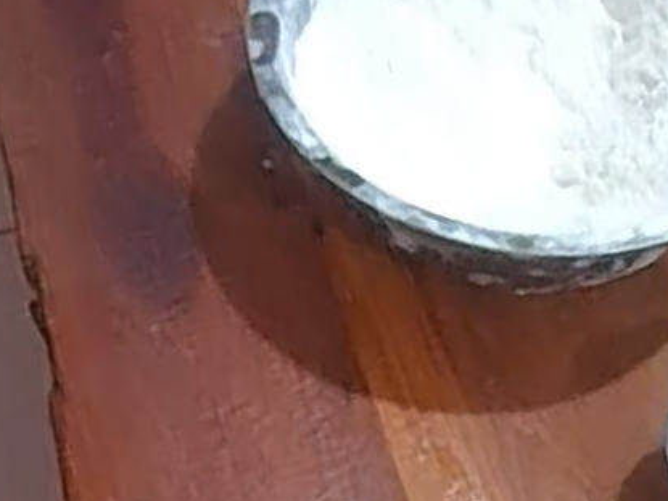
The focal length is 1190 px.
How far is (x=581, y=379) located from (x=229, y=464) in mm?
147

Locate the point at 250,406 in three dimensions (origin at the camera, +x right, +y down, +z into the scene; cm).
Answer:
(-3.3, 6.2, 47.8)

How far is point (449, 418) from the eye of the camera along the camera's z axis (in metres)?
0.475

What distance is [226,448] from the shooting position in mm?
468

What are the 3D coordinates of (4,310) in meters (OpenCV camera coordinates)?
(-0.371, 0.069, 1.393)

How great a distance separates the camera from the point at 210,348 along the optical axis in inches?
19.50

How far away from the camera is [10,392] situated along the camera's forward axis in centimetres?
141.8

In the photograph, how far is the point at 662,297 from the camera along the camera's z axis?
502mm

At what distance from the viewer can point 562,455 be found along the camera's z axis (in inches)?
18.15

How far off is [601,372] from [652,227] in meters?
0.085

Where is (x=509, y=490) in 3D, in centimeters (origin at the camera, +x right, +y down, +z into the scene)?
(6.8, 9.3, 45.4)

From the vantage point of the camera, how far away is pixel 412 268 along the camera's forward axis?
526 mm

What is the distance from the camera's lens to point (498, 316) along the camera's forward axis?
0.513 metres

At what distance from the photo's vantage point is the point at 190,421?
18.66 inches
